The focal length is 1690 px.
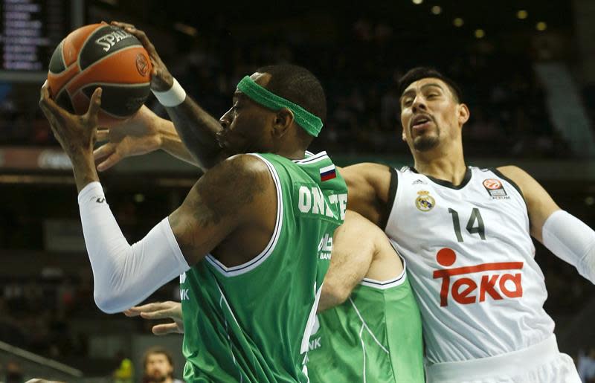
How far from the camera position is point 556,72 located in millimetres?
38645

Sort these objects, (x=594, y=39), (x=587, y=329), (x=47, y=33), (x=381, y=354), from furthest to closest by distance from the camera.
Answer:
(x=594, y=39) > (x=587, y=329) > (x=47, y=33) > (x=381, y=354)

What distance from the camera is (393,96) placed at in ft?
111

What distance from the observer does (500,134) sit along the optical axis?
107ft

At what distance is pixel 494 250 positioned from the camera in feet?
25.2

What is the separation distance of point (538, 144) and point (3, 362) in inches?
474

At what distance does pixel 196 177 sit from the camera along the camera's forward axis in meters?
31.8

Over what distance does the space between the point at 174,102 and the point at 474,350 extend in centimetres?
199

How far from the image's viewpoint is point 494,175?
8380 mm

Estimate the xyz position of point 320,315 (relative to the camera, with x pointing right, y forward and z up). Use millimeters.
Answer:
(98, 7043, -518)

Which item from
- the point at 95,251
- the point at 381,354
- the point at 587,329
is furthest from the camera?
the point at 587,329

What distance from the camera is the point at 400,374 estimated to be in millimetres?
6946

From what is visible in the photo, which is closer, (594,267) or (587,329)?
(594,267)

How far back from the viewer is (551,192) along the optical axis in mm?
33431

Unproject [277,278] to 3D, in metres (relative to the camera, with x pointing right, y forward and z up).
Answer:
(-0.06, 5.04, -0.26)

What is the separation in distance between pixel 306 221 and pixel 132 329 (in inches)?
962

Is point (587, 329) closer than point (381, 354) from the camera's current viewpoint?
No

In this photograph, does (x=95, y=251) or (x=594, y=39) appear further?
(x=594, y=39)

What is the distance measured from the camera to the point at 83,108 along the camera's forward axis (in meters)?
5.20

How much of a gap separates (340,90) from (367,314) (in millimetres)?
27464

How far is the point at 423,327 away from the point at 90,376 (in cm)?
2049

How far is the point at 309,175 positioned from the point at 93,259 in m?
0.89

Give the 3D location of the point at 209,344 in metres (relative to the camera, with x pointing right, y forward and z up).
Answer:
(-0.26, 5.02, -0.46)
